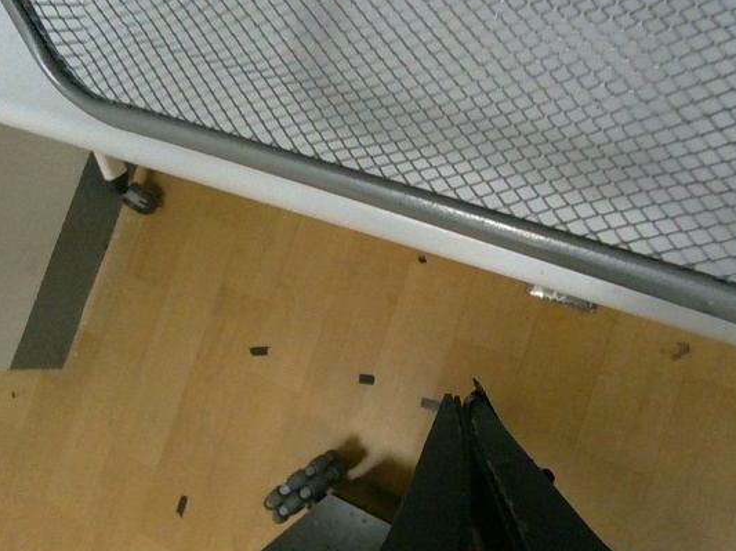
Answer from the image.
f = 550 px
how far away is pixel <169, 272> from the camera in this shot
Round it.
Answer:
approximately 1.20m
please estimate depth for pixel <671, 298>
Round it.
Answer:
approximately 0.10m
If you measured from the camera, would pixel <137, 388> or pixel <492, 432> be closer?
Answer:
pixel <492, 432>
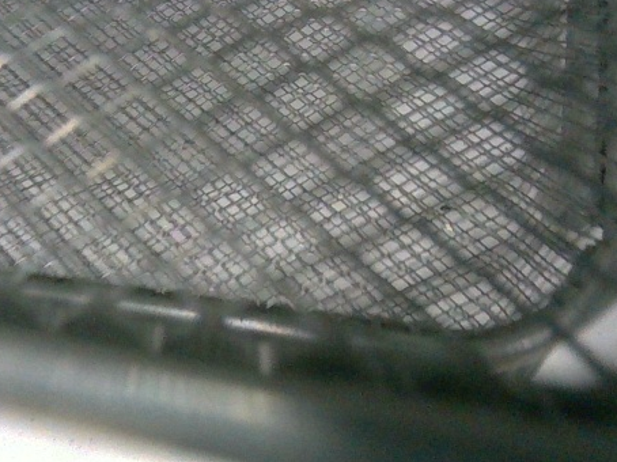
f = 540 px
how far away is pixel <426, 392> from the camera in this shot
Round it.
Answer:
approximately 0.09m
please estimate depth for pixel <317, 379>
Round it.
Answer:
approximately 0.09m
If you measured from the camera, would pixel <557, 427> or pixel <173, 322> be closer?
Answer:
pixel <557, 427>
